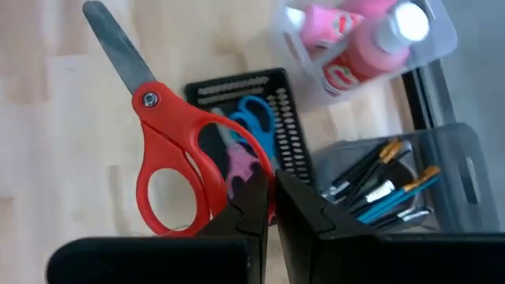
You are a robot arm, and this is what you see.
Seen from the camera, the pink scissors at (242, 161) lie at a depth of 302 mm.
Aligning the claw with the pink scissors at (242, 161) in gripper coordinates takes 21 mm left and 71 mm down.
